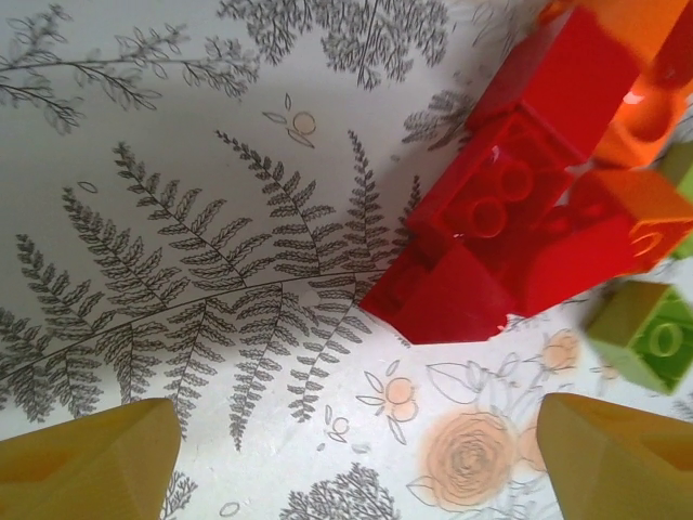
Of the pair the surface at (487, 494) and the surface at (38, 44), the one farther out is the surface at (487, 494).
The light green brick at (643, 335) lies at roughly 16 cm from the camera.
The nearer to the camera, of the surface at (591, 159) and the surface at (76, 354), is the surface at (76, 354).
Between the surface at (415, 353) and the surface at (129, 89), the more distant from the lens is the surface at (415, 353).
